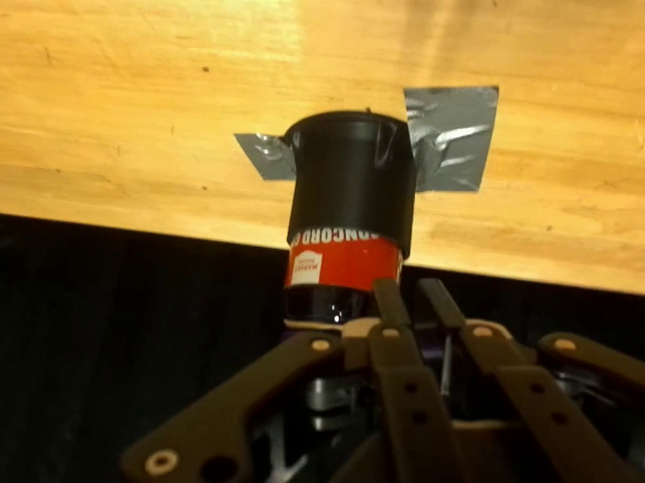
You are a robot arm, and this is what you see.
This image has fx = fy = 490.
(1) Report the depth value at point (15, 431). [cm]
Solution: The depth is 79.2 centimetres.
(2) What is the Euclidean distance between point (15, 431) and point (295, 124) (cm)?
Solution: The distance is about 77.6 centimetres.
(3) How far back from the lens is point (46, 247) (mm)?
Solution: That's 882 millimetres.
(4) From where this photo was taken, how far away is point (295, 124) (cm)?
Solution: I'd say 31.4 centimetres.
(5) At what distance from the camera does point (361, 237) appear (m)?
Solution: Estimated at 0.284 metres.
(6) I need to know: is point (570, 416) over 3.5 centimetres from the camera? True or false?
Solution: true
